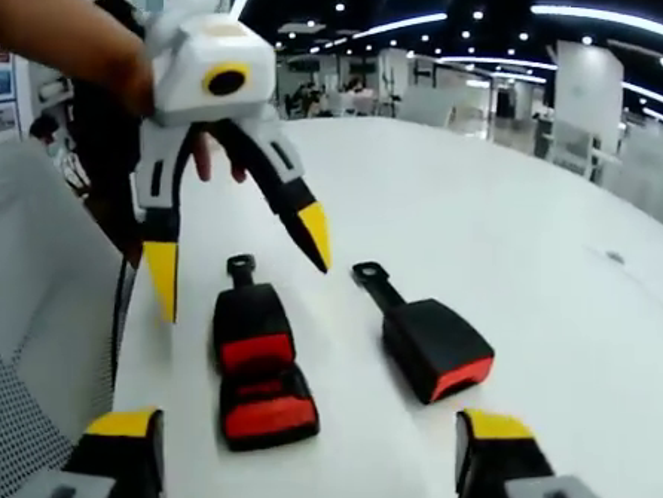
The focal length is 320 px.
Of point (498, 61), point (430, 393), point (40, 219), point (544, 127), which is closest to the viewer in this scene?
point (430, 393)

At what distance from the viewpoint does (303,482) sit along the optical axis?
4.86 inches

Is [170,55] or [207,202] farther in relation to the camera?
[207,202]

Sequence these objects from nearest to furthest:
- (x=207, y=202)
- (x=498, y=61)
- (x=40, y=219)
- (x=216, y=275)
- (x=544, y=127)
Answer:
1. (x=40, y=219)
2. (x=216, y=275)
3. (x=207, y=202)
4. (x=544, y=127)
5. (x=498, y=61)

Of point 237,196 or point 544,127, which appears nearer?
point 237,196

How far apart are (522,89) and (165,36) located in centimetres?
648.7

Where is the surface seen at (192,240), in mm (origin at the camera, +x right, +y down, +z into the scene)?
(-167, -13, 353)

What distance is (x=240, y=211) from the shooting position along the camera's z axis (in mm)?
430

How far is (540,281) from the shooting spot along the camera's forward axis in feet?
0.924

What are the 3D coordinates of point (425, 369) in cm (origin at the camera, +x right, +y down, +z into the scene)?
(5.4, 6.5, 16.0)

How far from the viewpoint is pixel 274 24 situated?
15.776 ft

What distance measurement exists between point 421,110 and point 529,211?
4.261 feet

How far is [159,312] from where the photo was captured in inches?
9.28

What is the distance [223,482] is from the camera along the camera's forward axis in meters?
0.119

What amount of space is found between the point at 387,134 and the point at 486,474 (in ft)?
3.642

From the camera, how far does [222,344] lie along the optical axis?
17.1 centimetres

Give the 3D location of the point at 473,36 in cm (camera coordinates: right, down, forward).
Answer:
(281.3, -407.6, 453.1)

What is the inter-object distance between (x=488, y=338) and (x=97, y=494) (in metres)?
0.253

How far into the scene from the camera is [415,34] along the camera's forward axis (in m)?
5.017

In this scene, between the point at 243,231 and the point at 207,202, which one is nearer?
the point at 243,231

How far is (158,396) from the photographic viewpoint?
6.40 inches

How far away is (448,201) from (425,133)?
2.753ft

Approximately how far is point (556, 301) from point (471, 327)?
153mm
